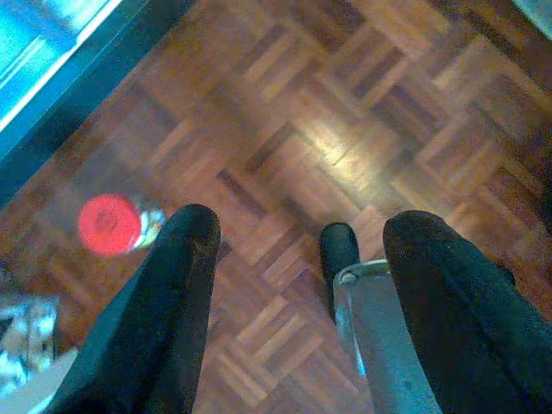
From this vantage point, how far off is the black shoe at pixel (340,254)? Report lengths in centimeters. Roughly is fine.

61 centimeters

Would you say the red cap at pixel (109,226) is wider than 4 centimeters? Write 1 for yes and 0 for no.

1

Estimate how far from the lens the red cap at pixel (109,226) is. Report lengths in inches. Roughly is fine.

22 inches

